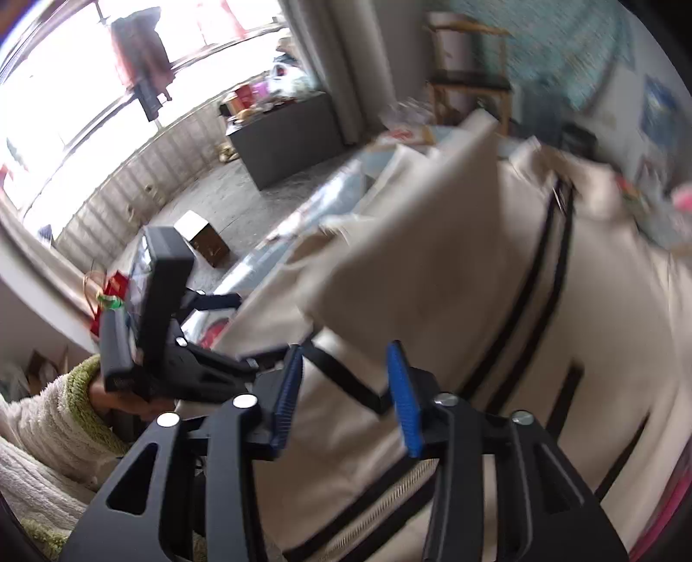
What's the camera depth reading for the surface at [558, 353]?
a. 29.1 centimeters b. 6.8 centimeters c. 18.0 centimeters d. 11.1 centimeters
c
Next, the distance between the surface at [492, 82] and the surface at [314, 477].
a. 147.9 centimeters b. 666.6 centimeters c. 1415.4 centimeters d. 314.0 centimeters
a
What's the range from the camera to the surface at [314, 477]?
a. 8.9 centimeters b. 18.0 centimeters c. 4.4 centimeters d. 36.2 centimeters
b
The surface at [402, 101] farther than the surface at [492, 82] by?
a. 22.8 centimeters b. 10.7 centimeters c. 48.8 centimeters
c
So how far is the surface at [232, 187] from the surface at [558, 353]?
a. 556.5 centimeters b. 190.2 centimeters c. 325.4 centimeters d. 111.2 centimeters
b
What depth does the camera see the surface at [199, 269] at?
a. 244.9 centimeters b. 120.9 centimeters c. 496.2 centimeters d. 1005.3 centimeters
b
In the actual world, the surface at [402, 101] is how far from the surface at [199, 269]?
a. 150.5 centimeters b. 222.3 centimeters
a
